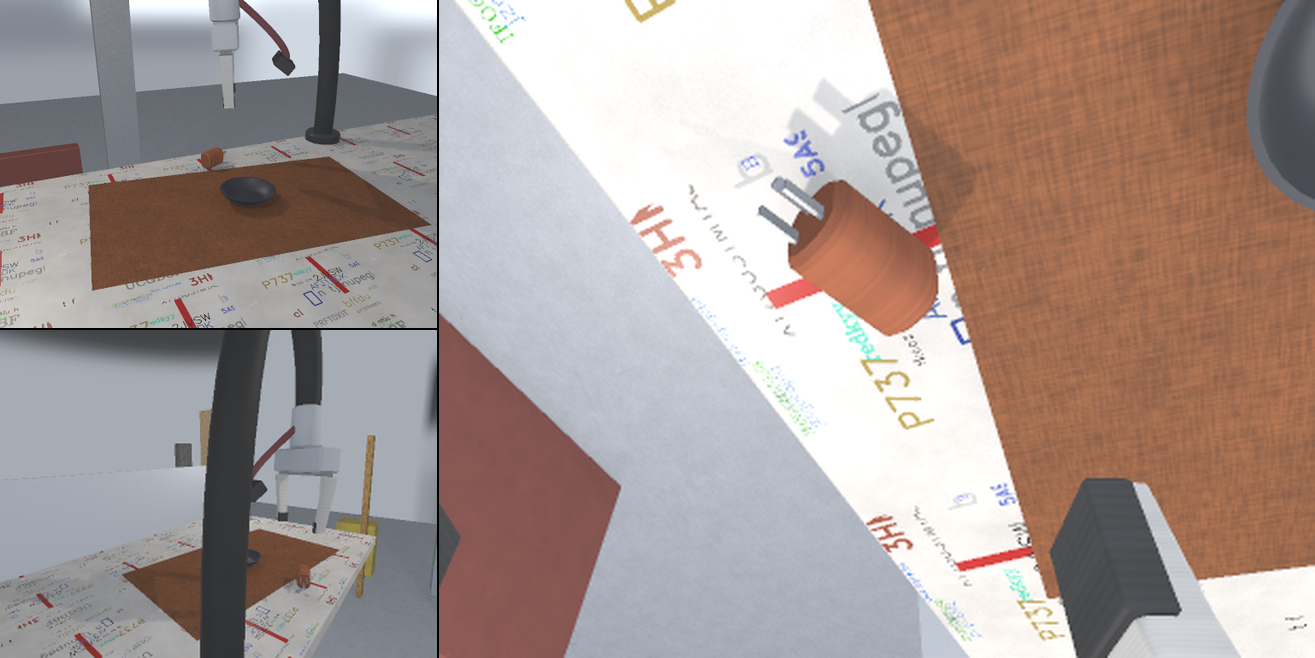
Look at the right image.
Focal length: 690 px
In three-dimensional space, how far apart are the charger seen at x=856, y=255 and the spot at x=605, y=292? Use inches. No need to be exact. 48
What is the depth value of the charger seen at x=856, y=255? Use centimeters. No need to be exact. 21
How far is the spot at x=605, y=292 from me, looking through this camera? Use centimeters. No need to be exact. 131
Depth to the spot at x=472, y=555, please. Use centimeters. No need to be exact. 124
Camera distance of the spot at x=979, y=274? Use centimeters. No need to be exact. 26
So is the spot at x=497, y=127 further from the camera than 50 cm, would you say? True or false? True
